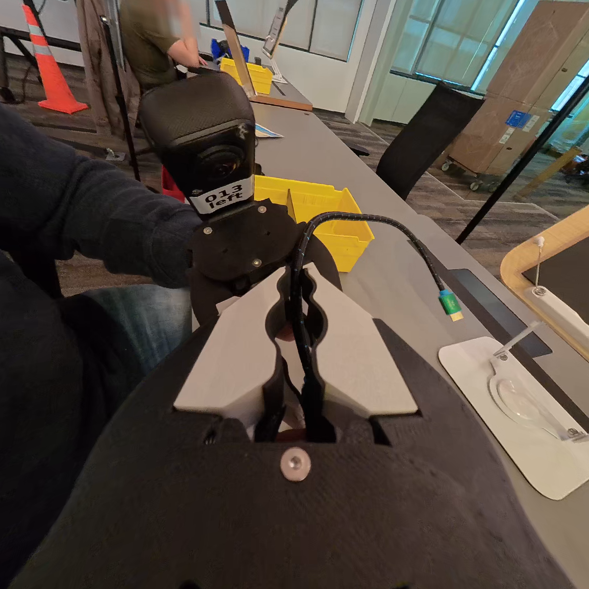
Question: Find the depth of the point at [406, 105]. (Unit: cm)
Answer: 473.2 centimetres.

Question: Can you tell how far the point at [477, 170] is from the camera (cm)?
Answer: 317.2 centimetres.

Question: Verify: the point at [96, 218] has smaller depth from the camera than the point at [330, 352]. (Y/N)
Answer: N.

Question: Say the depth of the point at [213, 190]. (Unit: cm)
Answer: 13.8 centimetres.

